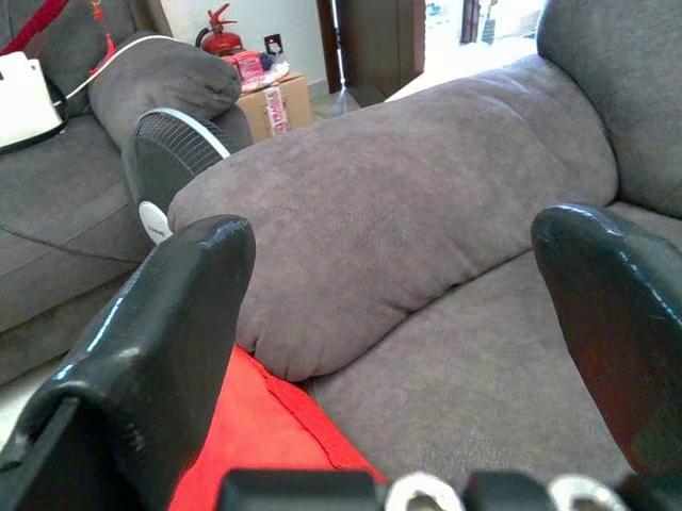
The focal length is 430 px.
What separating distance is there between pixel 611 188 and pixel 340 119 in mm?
377

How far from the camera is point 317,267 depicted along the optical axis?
0.408 meters

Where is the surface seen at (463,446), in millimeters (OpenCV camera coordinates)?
(102, 159, 343)

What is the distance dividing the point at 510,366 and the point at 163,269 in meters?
0.384

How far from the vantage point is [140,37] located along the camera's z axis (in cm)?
114.7

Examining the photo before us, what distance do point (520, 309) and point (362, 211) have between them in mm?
192

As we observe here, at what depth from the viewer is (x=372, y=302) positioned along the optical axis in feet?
1.386

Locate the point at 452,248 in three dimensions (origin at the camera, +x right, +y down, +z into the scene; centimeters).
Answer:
(12.5, -0.1, 46.1)

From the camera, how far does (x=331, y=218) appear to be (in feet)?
1.401

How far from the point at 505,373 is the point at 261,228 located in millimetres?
264

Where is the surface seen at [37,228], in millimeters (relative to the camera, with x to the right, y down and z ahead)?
(-557, -40, 800)

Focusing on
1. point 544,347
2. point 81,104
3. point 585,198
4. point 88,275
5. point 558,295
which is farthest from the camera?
point 81,104

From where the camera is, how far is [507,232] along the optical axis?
0.494 m

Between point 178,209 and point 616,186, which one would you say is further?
point 616,186

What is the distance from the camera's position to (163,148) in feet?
2.213

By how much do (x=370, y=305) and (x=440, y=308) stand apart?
0.278ft

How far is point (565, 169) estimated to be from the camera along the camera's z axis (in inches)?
21.37

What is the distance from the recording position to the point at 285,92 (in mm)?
1180

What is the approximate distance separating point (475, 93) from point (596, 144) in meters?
0.175

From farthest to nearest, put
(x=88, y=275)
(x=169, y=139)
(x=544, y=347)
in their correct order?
(x=88, y=275)
(x=169, y=139)
(x=544, y=347)

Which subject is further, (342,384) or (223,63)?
(223,63)

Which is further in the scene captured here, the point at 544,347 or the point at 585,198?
the point at 585,198

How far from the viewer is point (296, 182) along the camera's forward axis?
1.466ft
